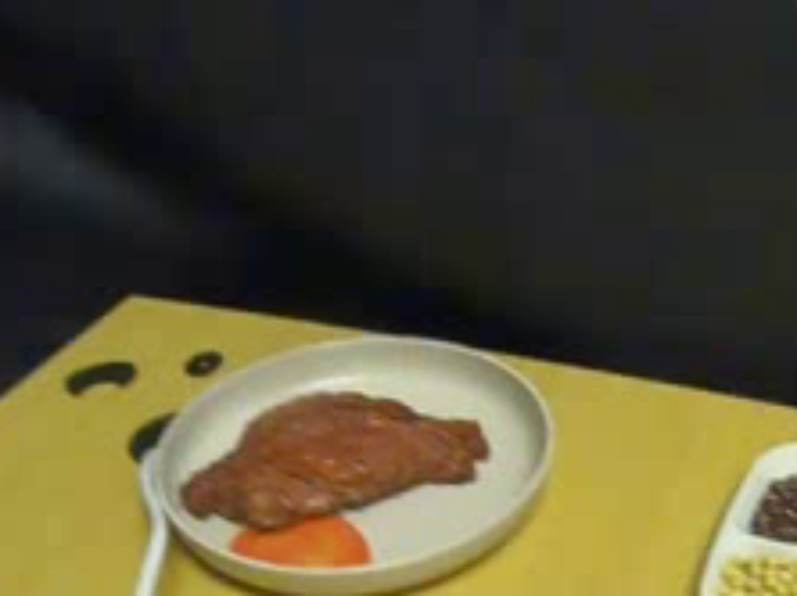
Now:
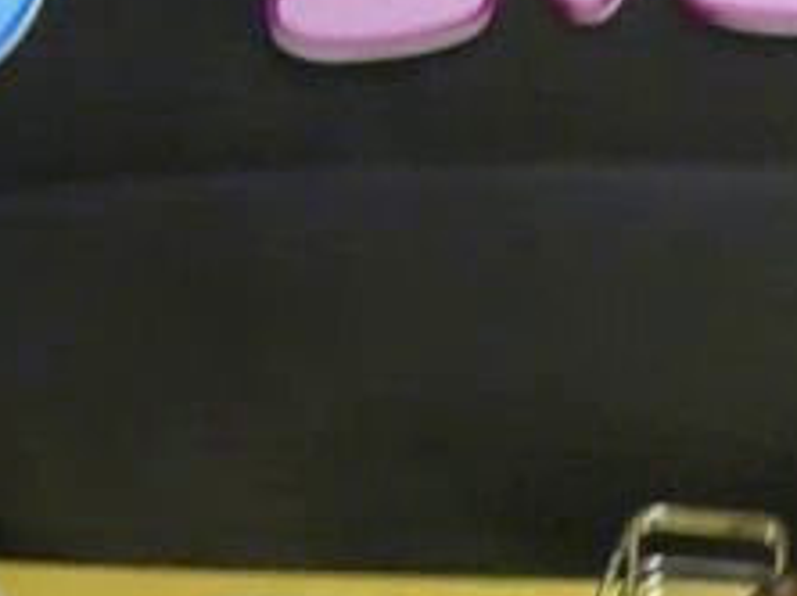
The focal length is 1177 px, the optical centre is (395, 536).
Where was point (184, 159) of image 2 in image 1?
out of view
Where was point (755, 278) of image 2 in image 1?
out of view
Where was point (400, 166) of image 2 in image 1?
out of view
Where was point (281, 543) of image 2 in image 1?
out of view
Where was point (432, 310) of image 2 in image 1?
out of view
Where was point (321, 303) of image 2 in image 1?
out of view
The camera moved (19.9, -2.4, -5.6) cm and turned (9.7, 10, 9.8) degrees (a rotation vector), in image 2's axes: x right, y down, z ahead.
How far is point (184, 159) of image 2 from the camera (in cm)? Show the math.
Match in image 1: out of view, so can't triangulate
Depth by eye ~ 61.9 cm
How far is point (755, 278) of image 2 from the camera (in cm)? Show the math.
Match in image 1: out of view, so can't triangulate
Depth by eye ~ 59.6 cm
